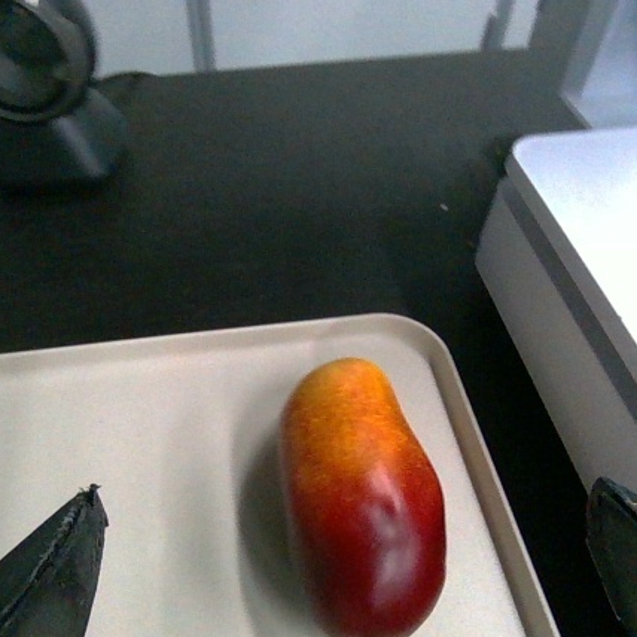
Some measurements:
end effector line-up move for the round barcode scanner seen at (23, 55):
16.5 cm to the left, 5.1 cm up
the round barcode scanner seen at (23, 55) distance along gripper axis:
32.6 cm
